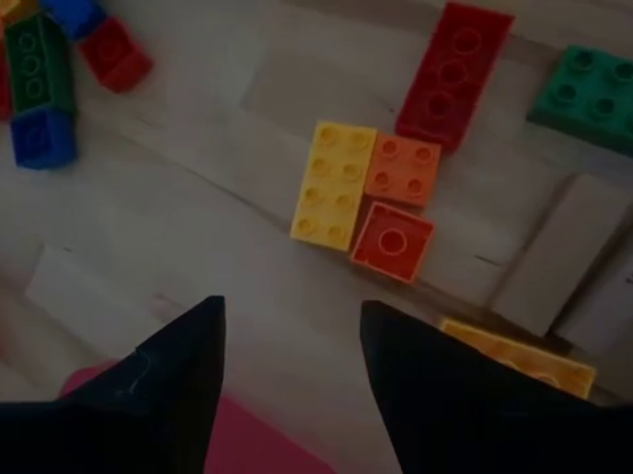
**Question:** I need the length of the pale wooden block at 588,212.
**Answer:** Roughly 7.6 centimeters

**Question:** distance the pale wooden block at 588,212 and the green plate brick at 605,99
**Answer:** Roughly 5.0 centimeters

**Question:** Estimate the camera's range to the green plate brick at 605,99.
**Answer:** Roughly 18.8 centimeters

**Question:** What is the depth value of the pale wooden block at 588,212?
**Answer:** Roughly 19.4 centimeters

